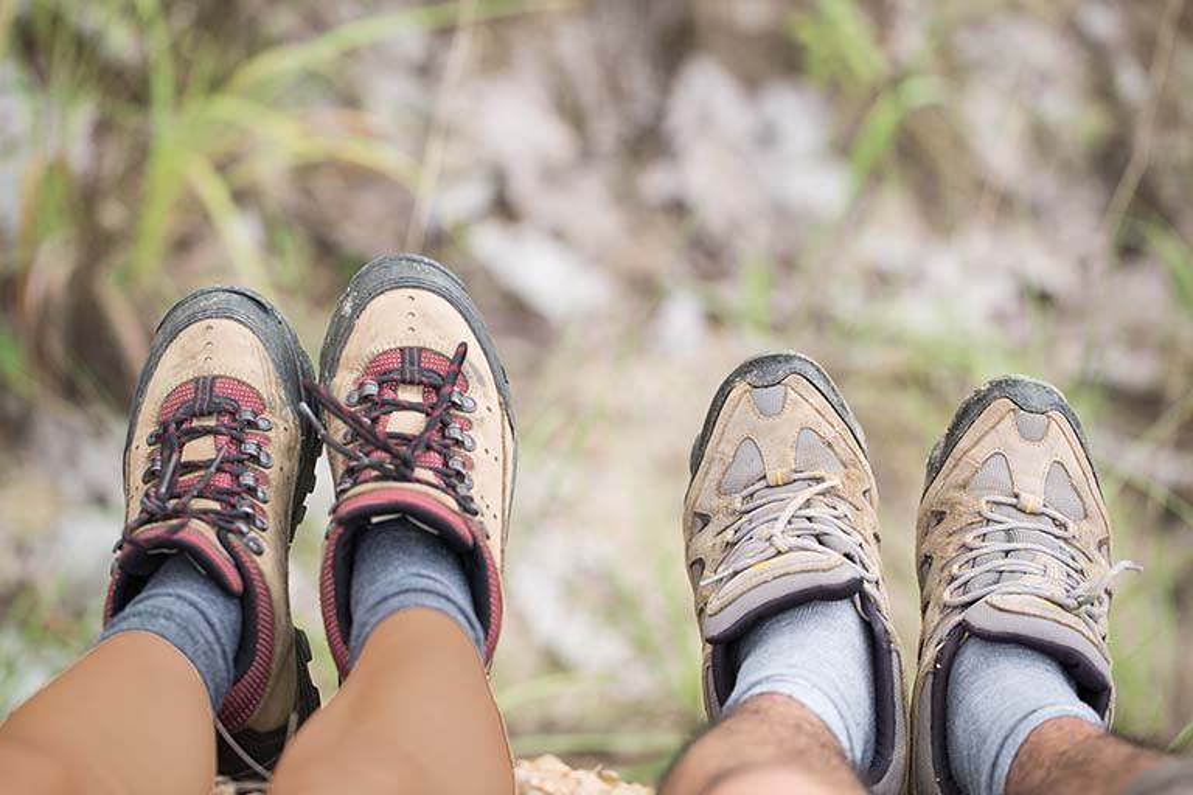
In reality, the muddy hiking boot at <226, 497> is 0.100 m wide.
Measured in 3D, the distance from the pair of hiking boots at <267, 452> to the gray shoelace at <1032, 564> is 0.423 m.
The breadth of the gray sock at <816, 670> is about 0.080 m.
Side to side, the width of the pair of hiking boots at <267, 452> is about 0.234 m.
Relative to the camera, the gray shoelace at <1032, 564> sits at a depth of 0.923 m.
